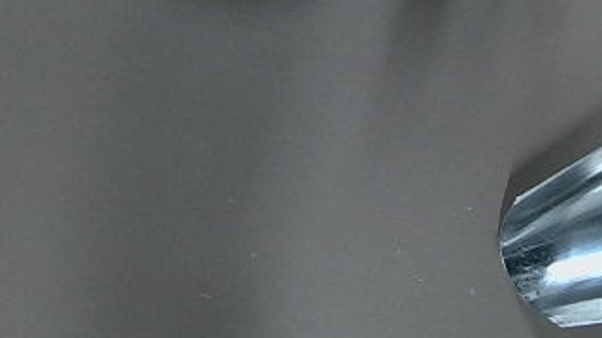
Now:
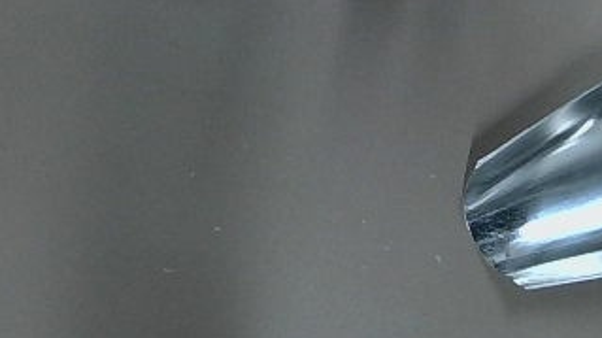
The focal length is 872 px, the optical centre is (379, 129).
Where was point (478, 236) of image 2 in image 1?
[513, 271]
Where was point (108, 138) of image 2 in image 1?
[147, 161]
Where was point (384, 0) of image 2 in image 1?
[425, 32]
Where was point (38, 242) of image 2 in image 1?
[75, 263]
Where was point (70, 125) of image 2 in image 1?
[110, 147]
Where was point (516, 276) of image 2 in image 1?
[551, 313]
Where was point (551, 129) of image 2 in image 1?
[590, 169]
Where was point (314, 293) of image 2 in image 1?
[347, 323]
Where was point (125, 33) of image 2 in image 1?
[167, 56]
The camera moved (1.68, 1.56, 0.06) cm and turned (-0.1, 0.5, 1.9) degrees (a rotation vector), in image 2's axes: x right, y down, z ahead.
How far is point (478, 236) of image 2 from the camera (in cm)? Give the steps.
In image 1: (513, 271)
Lens distortion: small
With the camera's turn undone = (513, 271) rotated by (0.1, -0.5, -1.9) degrees = (510, 265)
Parallax in x = 510 - 478 = 32 px
Pixels from centre = 510 - 379 = 131 px
Depth = (focal length * move right - pixels from centre * move ahead) / parallax = (872 * 1.68 - 131 * 0.06) / 32 = (1464.96 - 7.86) / 32 = 1457.1 / 32 = 45.5 cm
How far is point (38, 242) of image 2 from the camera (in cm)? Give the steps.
In image 1: (75, 263)
Lens distortion: small
With the camera's turn undone = (75, 263) rotated by (0.1, -0.5, -1.9) degrees = (71, 272)
Parallax in x = 71 - 38 = 33 px
Pixels from centre = 71 - 379 = -308 px
Depth = (focal length * move right - pixels from centre * move ahead) / parallax = (872 * 1.68 - (-308) * 0.06) / 33 = (1464.96 - (-18.48)) / 33 = 1483.44 / 33 = 45.0 cm
